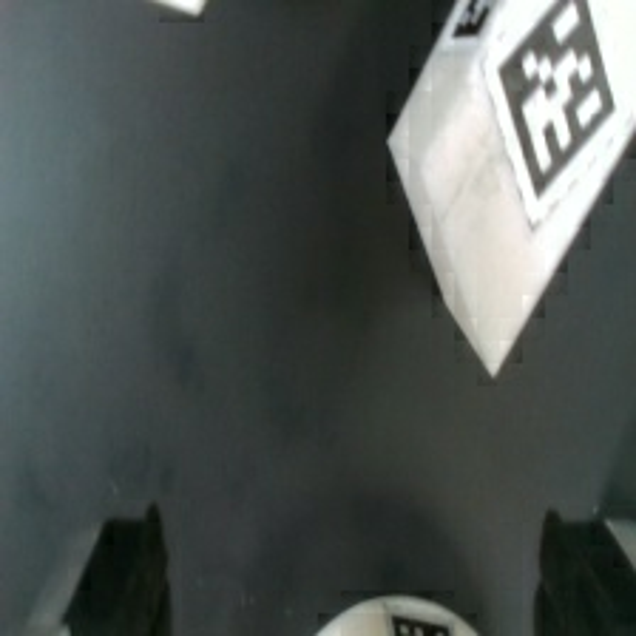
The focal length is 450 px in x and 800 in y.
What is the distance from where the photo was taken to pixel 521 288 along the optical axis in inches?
4.18

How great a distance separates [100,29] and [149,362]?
5.5cm

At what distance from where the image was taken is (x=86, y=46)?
0.124 m

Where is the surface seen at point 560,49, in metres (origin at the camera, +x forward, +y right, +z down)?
(0.098, 0.052, -0.032)

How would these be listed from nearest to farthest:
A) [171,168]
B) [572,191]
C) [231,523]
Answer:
[572,191]
[171,168]
[231,523]

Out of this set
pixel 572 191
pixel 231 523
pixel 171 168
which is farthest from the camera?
pixel 231 523

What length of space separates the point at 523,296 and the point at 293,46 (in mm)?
72

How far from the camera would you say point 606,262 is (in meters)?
0.144

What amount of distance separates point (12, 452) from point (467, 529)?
0.150 meters

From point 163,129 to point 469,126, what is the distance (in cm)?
8.4

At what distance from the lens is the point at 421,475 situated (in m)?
0.152

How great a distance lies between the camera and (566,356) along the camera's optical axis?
0.148 metres

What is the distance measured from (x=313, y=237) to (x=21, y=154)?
0.277ft

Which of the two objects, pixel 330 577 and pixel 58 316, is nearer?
pixel 58 316

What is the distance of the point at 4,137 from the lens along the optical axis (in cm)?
12.7

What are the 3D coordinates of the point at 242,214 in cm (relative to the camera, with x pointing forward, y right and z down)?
(13.4, -2.4, -1.7)

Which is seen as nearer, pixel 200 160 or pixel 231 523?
pixel 200 160

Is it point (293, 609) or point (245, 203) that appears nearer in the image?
point (245, 203)

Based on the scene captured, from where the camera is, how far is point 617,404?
152mm

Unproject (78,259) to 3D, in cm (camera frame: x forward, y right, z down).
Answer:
(13.3, -7.2, -0.9)

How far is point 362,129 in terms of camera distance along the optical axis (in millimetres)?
132

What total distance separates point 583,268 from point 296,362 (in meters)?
0.093

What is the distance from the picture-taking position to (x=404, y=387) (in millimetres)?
146
